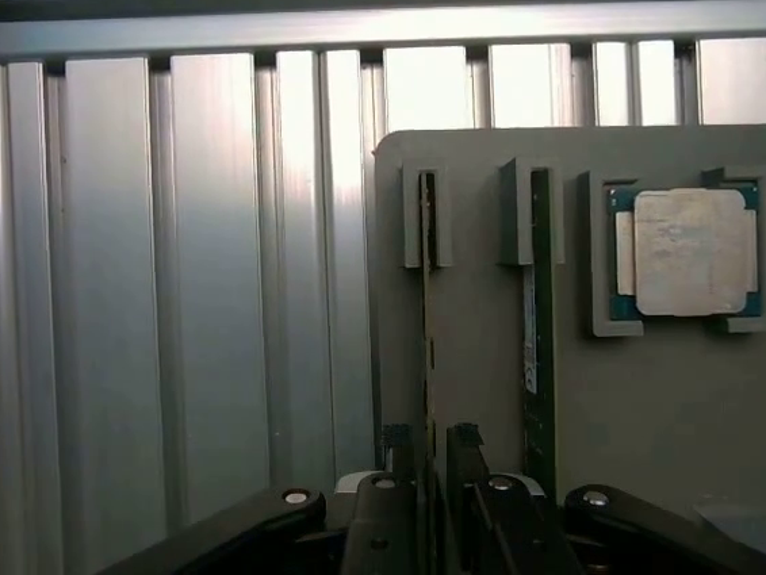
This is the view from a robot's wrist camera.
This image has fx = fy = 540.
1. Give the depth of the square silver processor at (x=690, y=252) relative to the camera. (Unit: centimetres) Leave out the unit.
18.0
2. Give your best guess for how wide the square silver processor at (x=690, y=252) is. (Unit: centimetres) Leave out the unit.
4.3
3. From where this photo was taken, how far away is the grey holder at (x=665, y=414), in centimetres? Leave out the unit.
19.3
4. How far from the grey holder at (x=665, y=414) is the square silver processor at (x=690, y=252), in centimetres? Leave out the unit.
6.1
